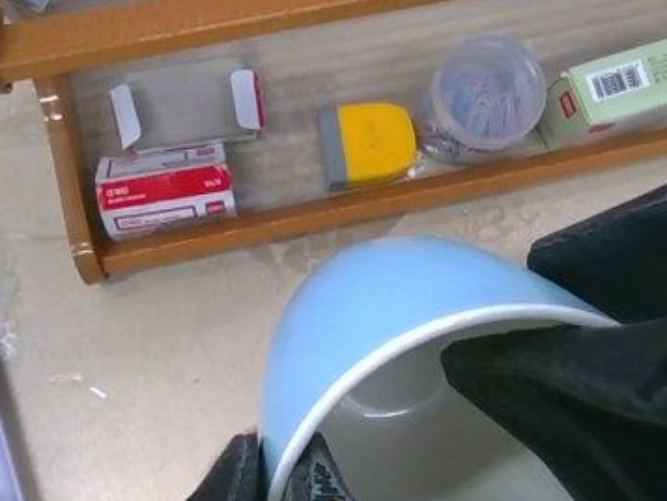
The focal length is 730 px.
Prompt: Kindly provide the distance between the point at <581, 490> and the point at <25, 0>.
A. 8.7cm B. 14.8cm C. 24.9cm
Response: C

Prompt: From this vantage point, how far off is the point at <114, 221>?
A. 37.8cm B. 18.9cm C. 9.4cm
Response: A

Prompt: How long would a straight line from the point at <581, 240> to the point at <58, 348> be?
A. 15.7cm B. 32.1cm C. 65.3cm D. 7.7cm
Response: B

